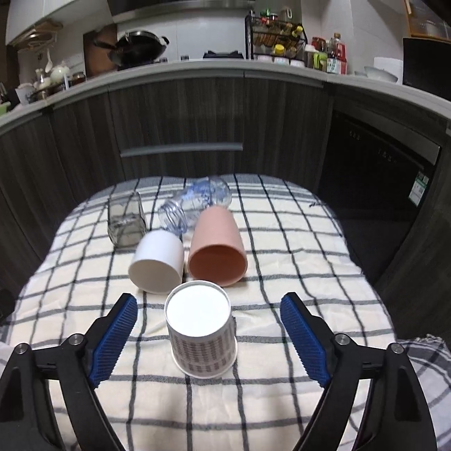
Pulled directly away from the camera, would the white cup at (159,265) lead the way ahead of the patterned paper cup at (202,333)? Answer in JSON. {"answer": "yes"}
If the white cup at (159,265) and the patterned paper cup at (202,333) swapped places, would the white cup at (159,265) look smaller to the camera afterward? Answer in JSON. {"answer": "no"}
